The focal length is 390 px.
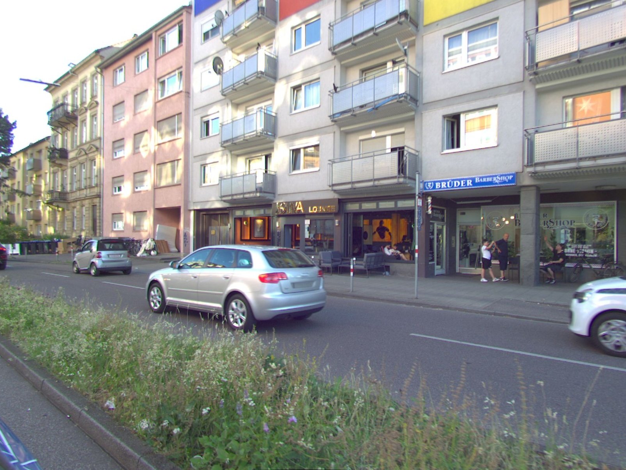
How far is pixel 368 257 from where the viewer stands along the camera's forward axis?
18.2m

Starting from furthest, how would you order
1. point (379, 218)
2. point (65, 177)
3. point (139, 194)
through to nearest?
1. point (65, 177)
2. point (139, 194)
3. point (379, 218)

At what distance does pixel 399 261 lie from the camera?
600 inches

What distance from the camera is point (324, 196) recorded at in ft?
56.8

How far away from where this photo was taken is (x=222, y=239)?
23.2m

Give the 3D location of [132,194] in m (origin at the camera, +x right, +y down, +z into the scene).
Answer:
(-13.74, -2.98, 29.37)

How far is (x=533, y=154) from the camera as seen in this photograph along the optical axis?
12104 millimetres

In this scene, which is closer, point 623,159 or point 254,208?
point 623,159

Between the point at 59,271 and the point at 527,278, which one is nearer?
the point at 527,278

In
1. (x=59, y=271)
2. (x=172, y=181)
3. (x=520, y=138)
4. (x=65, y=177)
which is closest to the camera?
(x=520, y=138)

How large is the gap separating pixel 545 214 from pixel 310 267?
11.7m

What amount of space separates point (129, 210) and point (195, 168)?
9310 mm

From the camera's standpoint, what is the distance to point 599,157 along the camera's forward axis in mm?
10386

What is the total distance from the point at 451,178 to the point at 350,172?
3866mm

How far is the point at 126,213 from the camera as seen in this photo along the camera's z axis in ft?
98.0

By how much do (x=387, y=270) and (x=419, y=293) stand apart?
467cm

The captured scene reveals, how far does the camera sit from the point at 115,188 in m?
31.8

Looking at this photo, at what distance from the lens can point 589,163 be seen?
1059 centimetres

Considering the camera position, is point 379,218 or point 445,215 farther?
point 379,218

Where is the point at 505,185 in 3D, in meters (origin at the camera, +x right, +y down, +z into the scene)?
(6.09, -1.54, 12.48)

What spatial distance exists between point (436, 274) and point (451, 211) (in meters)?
2.82

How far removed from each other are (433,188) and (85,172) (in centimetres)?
3234

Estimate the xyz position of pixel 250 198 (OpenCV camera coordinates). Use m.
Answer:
(-3.10, -1.75, 19.44)
